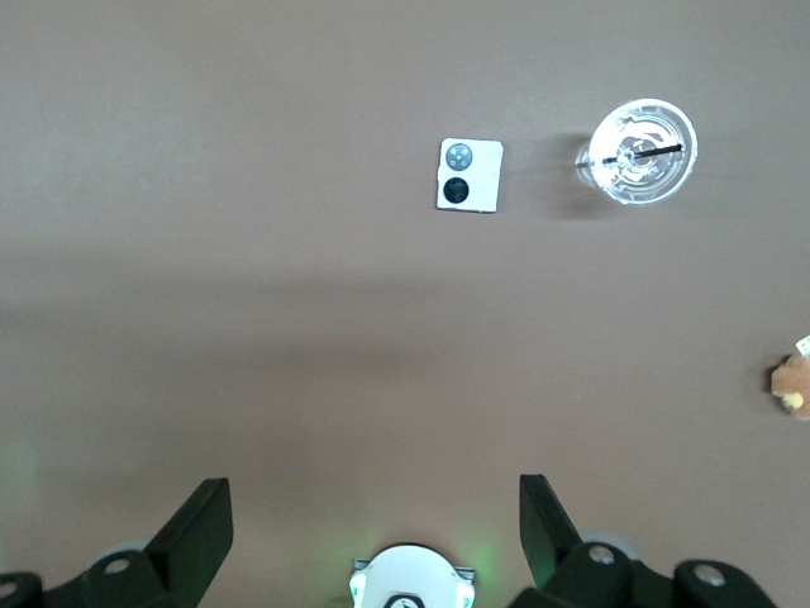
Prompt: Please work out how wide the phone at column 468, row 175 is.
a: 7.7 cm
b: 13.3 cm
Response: a

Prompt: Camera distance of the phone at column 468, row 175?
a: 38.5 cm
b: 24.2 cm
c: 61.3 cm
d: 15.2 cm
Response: c

